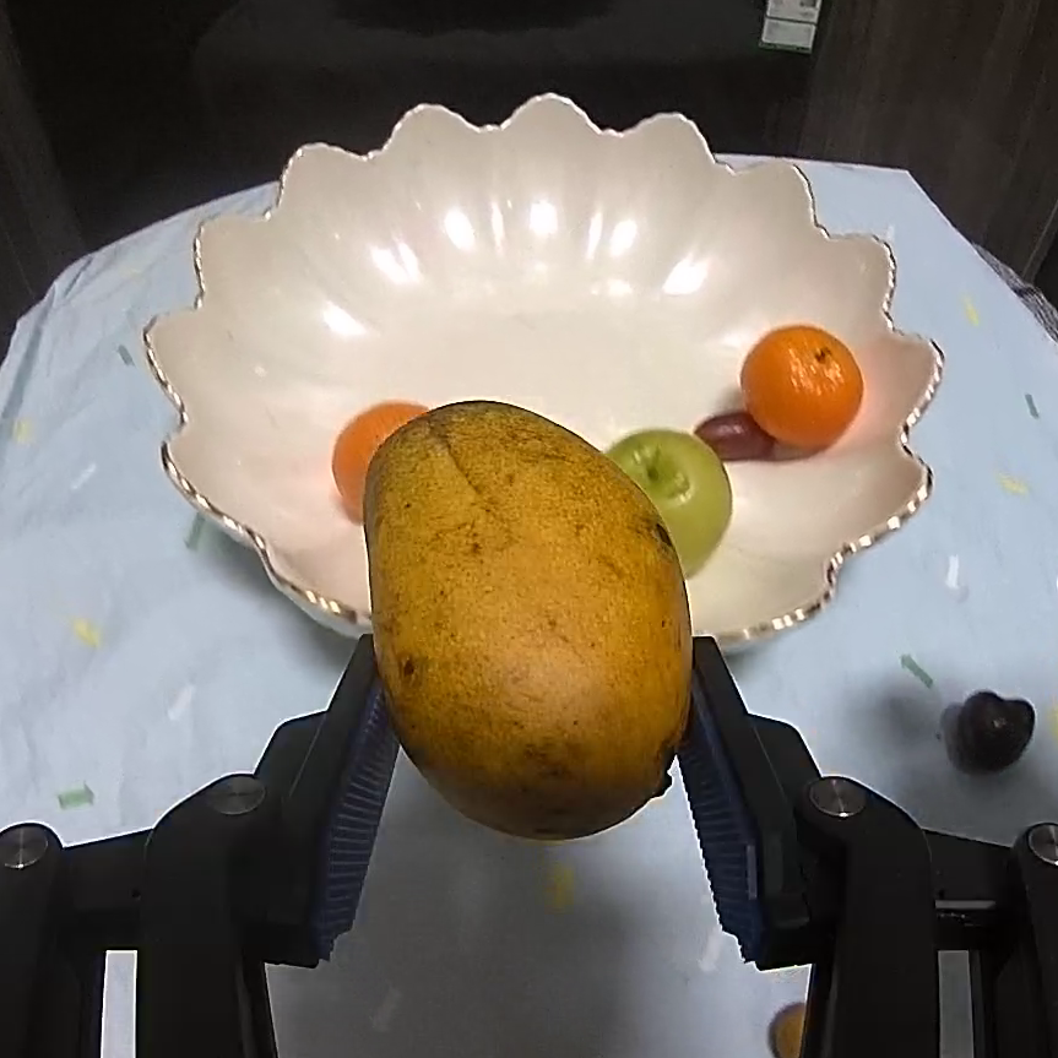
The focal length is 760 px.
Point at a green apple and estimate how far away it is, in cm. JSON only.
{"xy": [677, 467], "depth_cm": 23.2}
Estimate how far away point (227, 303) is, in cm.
27.5
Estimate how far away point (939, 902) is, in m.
0.063
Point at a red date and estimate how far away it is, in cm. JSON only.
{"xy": [759, 445], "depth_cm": 28.0}
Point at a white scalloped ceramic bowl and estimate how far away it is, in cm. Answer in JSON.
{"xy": [581, 274], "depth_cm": 35.0}
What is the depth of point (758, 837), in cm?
7.2
